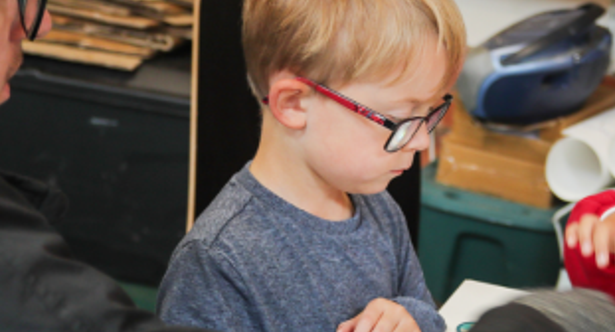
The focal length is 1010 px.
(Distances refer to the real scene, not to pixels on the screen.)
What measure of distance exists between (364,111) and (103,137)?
1.65 m

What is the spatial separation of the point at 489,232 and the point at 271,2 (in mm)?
1404

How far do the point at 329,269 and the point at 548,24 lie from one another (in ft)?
4.74

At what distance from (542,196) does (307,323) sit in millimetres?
1394

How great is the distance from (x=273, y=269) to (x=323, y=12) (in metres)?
0.28

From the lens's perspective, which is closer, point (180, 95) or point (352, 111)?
point (352, 111)

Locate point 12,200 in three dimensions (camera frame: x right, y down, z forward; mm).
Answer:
(-191, 23, 684)

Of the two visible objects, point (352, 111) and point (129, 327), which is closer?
point (129, 327)

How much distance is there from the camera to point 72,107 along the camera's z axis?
2612 mm

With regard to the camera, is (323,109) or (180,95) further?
(180,95)

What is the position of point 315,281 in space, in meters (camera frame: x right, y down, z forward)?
(0.01, 0.13, 1.13)

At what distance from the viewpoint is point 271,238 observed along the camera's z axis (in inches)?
43.9

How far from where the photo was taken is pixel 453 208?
2403mm

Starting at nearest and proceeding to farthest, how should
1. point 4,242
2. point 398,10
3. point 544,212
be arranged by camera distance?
1. point 4,242
2. point 398,10
3. point 544,212

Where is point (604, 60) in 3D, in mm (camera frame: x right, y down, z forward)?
(715, -256, 2392)

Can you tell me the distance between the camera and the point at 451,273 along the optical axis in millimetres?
2455

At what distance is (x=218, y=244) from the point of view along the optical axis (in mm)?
1085

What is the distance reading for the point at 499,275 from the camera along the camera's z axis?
241cm

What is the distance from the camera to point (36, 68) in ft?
8.69

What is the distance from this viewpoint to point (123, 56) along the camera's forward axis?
265cm

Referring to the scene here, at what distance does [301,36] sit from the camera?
3.52ft

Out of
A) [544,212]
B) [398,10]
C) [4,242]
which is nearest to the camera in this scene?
[4,242]

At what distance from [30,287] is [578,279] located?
39.0 inches
